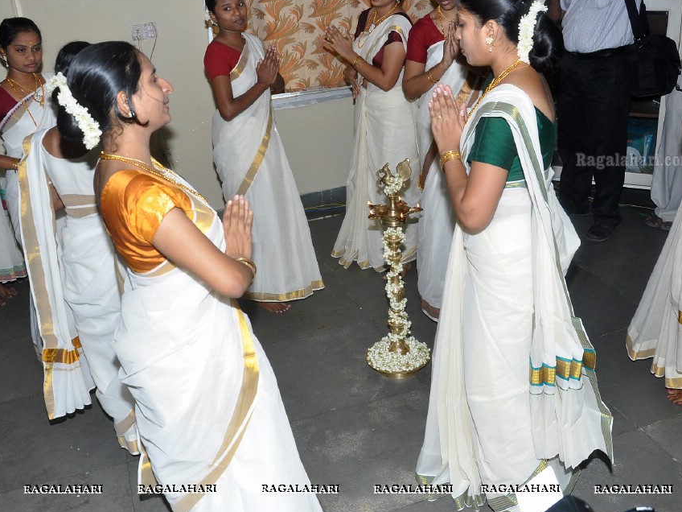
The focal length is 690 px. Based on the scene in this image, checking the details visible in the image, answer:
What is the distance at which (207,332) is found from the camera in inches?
70.3

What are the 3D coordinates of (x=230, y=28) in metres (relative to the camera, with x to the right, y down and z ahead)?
(-0.55, -1.13, 3.42)

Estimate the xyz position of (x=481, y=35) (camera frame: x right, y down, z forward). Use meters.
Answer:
(0.39, -0.62, 1.93)

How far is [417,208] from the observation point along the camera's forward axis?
2.86m

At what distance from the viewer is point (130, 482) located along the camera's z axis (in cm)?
256

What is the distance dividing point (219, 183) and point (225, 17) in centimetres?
174

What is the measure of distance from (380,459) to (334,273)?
5.61ft

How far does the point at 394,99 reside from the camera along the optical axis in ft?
12.3

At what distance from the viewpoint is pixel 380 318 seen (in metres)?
3.57

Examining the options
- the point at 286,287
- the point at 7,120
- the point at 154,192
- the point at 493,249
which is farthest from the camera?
the point at 286,287

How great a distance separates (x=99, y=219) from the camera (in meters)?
2.50

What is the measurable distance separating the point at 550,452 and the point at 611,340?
127 cm

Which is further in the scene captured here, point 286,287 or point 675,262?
point 286,287

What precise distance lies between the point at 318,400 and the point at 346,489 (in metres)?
0.56

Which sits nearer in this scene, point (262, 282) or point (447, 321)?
point (447, 321)

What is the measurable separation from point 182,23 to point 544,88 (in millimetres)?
3196

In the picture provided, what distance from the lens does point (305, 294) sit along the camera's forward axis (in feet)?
12.6

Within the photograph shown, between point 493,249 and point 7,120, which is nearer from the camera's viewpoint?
point 493,249

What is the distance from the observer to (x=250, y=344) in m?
1.89

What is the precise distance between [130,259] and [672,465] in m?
1.97

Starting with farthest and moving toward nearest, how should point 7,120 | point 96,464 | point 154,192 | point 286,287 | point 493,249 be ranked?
1. point 286,287
2. point 7,120
3. point 96,464
4. point 493,249
5. point 154,192

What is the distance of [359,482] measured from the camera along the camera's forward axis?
2.45m

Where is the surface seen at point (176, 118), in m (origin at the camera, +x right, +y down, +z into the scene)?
(-1.12, -0.93, 4.71)
